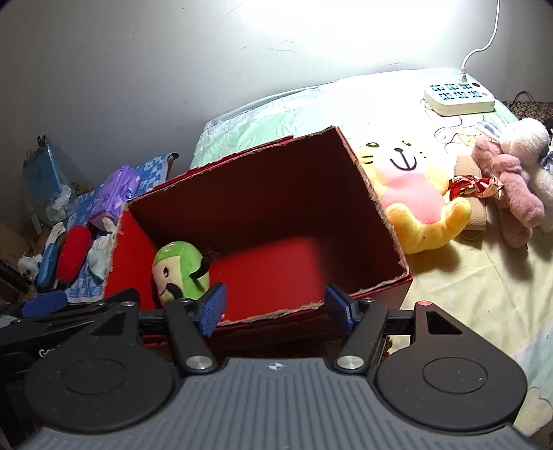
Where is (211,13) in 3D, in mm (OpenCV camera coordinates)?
(-139, -451, 401)

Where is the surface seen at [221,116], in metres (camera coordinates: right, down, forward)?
(-0.138, -0.270, 0.597)

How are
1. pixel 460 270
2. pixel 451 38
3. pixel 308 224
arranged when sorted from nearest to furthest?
pixel 460 270 → pixel 308 224 → pixel 451 38

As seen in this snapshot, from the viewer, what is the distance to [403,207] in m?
0.229

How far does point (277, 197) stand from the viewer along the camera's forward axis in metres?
0.302

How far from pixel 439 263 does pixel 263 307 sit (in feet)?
0.694

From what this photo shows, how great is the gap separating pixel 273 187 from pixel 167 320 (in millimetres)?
227

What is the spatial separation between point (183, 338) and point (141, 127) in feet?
2.344

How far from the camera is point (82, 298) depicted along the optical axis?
40.2 centimetres

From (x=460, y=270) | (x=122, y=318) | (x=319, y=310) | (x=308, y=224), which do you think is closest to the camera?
(x=122, y=318)

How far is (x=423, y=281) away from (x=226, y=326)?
21.3 centimetres

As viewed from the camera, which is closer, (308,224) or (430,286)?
(430,286)

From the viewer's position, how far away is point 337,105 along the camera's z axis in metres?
0.481

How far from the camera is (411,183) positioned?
245 millimetres

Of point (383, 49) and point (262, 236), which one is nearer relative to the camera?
point (262, 236)

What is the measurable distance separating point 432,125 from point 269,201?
33.4 centimetres

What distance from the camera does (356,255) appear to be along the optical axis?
11.33 inches

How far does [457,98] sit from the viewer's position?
35.8 centimetres

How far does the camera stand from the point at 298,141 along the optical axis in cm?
24.8

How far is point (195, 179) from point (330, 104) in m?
0.360

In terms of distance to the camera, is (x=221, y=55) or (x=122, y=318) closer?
(x=122, y=318)

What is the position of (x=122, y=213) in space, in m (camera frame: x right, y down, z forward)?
(-0.188, -0.014, 0.273)

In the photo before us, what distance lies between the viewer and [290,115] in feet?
1.667
